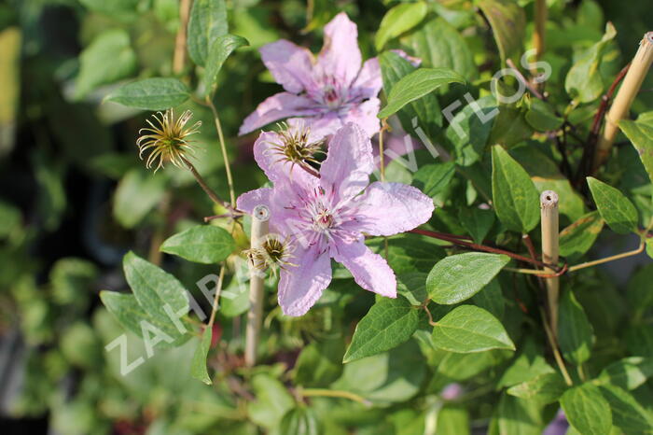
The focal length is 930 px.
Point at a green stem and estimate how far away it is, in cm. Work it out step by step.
Location: (223, 151)
Opposite edges: (209, 98), (234, 205)
Span in the image = sqrt((234 - 209)^2 + (205 - 98)^2) = 110 px
Actual span ≈ 6.6 cm
Distance from the camera = focal length * actual span / span in the image = 930 * 6.6 / 110 = 55.8 cm
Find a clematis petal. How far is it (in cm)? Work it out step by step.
Location: (392, 208)
Opposite edges: (347, 224), (432, 204)
Span in the image = sqrt((432 - 347)^2 + (224 - 204)^2) = 87 px
Actual span ≈ 4.9 cm
Distance from the camera = focal length * actual span / span in the image = 930 * 4.9 / 87 = 52.4 cm
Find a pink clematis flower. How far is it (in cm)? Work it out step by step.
Location: (332, 217)
Opposite edges: (274, 133), (368, 289)
Span in the image = sqrt((368 - 274)^2 + (289 - 133)^2) = 182 px
Actual span ≈ 10.3 cm
Distance from the camera = focal length * actual span / span in the image = 930 * 10.3 / 182 = 52.6 cm
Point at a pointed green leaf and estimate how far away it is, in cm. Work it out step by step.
Location: (513, 192)
Opposite edges: (497, 145), (526, 232)
Span in the image = sqrt((526 - 497)^2 + (232 - 145)^2) = 92 px
Actual span ≈ 5.3 cm
Distance from the camera = focal length * actual span / span in the image = 930 * 5.3 / 92 = 53.6 cm
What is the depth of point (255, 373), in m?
0.71
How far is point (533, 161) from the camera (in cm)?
57.4
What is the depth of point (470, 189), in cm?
59.3
